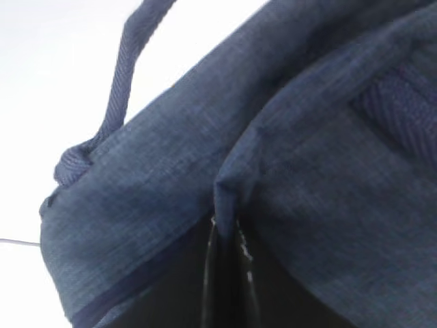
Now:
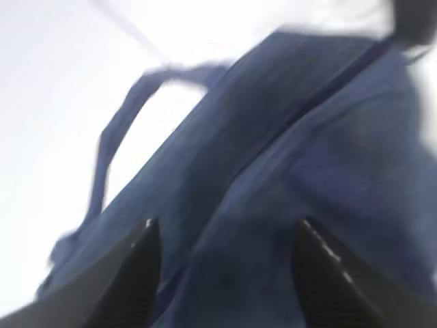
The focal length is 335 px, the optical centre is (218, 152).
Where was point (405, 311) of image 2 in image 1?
on the gripper
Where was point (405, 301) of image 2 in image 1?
on the gripper
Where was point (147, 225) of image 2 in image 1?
moved
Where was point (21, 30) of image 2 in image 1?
out of view
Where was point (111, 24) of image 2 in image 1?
out of view
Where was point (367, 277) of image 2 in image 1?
on the gripper
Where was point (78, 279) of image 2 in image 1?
on the gripper
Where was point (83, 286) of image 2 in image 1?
on the gripper
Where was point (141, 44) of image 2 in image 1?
out of view
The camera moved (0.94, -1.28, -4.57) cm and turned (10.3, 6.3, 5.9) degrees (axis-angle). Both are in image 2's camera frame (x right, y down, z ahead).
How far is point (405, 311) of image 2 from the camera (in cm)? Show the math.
Same point in image 1: it moves with the camera, so can't triangulate
Estimated depth ≈ 6.5 cm
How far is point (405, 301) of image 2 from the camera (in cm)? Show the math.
Same point in image 1: it moves with the camera, so can't triangulate
Estimated depth ≈ 7.0 cm
